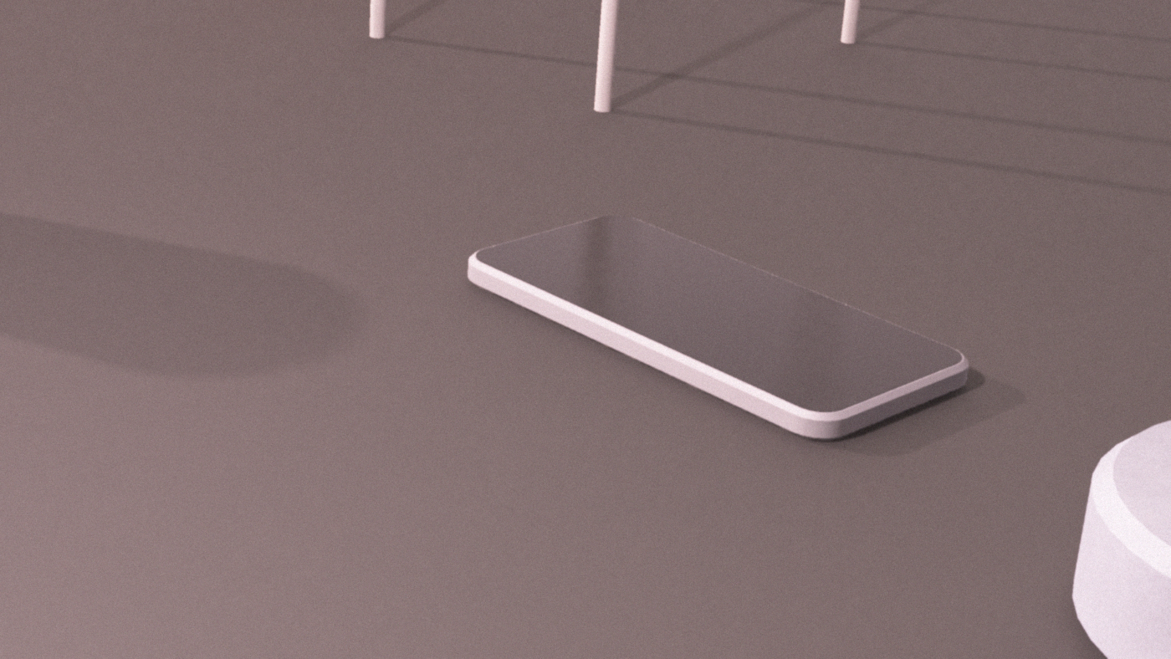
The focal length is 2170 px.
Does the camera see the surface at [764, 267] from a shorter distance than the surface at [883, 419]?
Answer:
no
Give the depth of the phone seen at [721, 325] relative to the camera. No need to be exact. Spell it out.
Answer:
sixty-one centimetres
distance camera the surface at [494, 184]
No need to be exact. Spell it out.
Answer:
seventy-four centimetres
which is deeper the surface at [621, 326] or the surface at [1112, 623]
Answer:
the surface at [621, 326]
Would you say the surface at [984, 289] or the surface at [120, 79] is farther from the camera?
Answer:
the surface at [120, 79]
